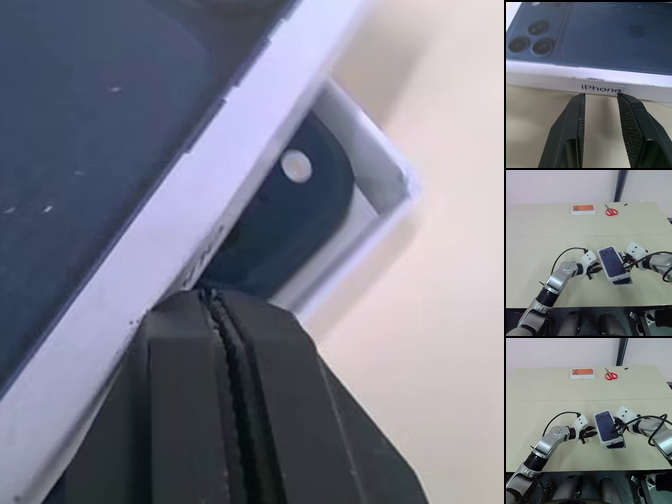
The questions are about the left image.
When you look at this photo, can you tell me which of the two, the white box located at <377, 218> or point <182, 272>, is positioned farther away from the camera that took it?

white box located at <377, 218>

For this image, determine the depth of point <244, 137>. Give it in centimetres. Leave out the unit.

10

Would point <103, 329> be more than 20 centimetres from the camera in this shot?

no

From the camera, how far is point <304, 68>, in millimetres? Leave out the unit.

113

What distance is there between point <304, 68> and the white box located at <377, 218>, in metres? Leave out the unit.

0.05

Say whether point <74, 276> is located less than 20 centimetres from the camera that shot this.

yes

